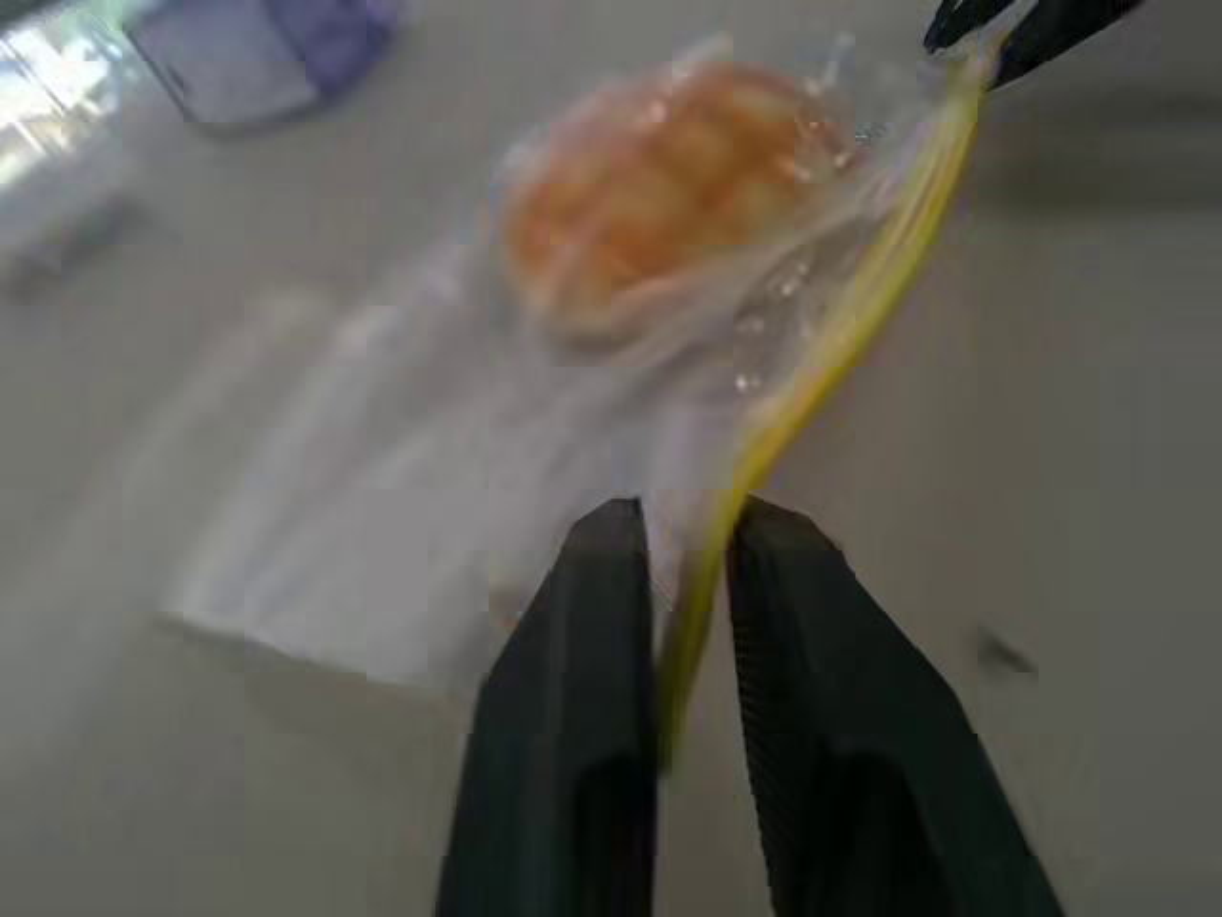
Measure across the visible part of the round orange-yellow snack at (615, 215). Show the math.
Actual size ~ 8.9 cm
Edges: (517, 286), (795, 86)
Apparent size = sqrt((795 - 517)**2 + (286 - 86)**2) = 342 px
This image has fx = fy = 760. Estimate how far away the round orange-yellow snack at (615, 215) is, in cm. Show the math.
Depth = focal length * actual size / apparent size = 760 * 8.9 / 342 = 19.8 cm
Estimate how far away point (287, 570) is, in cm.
18.3
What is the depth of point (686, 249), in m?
0.18
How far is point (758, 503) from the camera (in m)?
0.09
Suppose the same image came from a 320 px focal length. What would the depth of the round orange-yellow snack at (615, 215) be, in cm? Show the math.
Depth = focal length * actual size / apparent size = 320 * 8.9 / 342 = 8.3 cm
